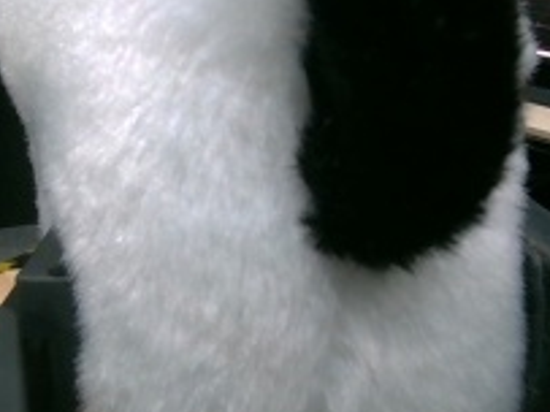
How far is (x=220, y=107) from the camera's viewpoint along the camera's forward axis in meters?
0.06

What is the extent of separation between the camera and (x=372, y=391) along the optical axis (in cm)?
6.3

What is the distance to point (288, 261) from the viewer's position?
5.9 cm

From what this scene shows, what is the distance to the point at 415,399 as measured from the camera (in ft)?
0.21

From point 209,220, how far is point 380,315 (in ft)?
0.07

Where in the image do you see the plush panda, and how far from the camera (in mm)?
(266, 182), 58 mm

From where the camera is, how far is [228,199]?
58 mm

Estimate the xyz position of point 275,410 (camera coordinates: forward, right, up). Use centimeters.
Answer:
(6.2, 0.0, -2.1)

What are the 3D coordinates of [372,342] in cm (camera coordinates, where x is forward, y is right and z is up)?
(6.2, 1.0, -1.4)

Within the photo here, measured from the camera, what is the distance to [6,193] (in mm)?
1686

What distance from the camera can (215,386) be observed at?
0.06 m

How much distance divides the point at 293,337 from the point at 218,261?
11mm

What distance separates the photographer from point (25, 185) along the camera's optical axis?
1.72 meters

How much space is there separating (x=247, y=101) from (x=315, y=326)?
23mm
